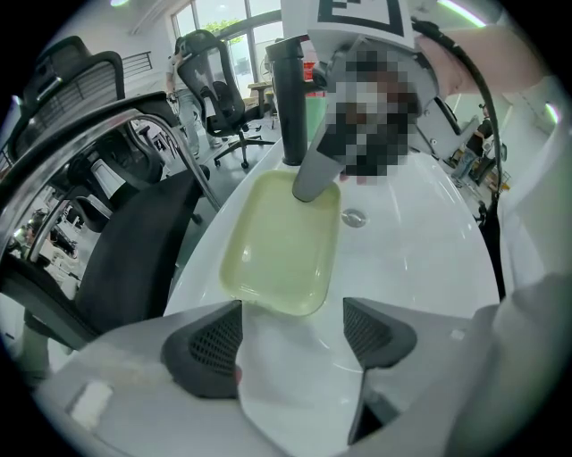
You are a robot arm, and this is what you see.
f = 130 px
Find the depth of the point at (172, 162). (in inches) 60.5 in
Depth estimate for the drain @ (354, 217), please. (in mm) 274 mm
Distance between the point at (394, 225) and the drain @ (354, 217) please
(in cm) 9.0 cm
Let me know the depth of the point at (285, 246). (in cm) 10.9 cm
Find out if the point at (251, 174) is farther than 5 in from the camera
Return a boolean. True
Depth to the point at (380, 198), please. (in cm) 28.9 cm
